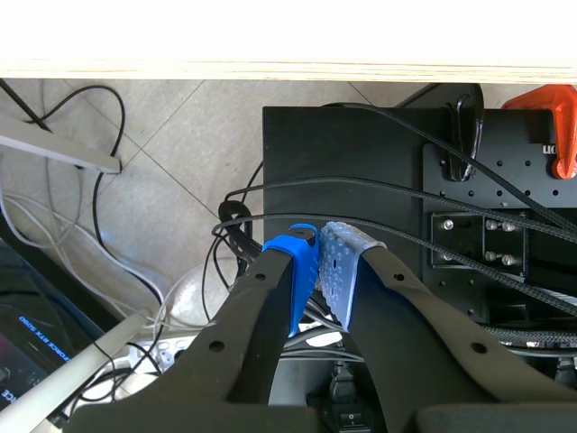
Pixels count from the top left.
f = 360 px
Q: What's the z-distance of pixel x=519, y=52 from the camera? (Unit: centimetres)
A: 12.5 cm.
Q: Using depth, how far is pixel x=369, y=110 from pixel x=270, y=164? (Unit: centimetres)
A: 11.5 cm.
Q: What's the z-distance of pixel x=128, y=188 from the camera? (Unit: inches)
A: 33.6 in.
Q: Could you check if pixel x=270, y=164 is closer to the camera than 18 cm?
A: No.
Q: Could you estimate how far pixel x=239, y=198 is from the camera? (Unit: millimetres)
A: 862 mm.
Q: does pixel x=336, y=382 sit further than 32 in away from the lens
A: No.
